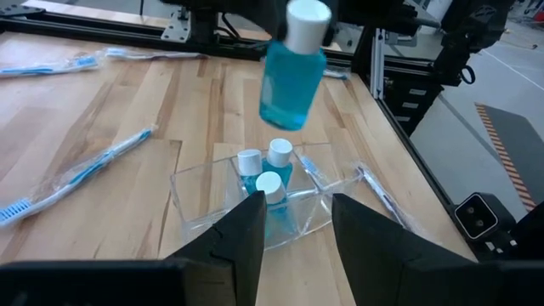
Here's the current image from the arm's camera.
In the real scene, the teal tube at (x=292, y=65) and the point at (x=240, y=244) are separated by 4.6 inches, point to point.
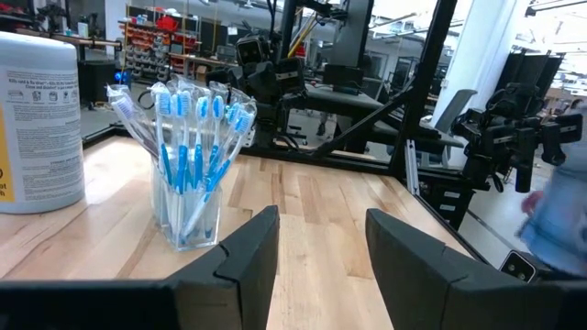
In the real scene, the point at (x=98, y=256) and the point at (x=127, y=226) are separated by 1.9 inches, point to point.
